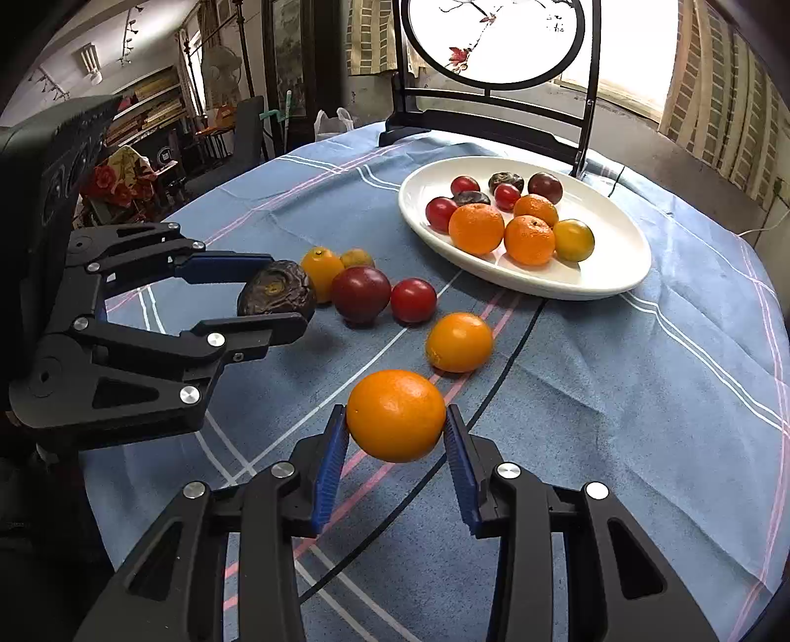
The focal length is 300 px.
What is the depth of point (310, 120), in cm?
127.9
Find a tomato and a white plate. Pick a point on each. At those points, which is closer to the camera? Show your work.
Tomato: pixel (413, 300), depth ≈ 19.3 cm
White plate: pixel (618, 263), depth ≈ 22.3 cm
Comparison: 19.3 < 22.3
Closer: tomato
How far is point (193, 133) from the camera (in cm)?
261.6
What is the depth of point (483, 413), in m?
0.164
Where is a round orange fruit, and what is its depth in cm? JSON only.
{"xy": [475, 230], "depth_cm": 21.7}
